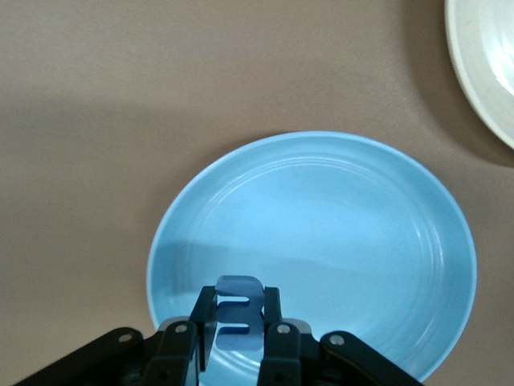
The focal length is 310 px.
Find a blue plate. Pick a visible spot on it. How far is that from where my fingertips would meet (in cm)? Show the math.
Where the fingertips would meet: pixel (239, 314), depth ≈ 16.4 cm
Blue plate: pixel (331, 216), depth ≈ 19.7 cm
Forward = object depth - fingertip depth = 19.7 - 16.4 = 3.3 cm
Right of the fingertips ≈ 5.6 cm
Down from the fingertips ≈ -4.9 cm
Total distance = √(forward² + right² + down²) = √(3.3² + 5.6² + (-4.9)²) = 8.1 cm
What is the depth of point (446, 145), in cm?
18.8
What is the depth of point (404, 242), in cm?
19.9
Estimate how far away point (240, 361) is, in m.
0.22
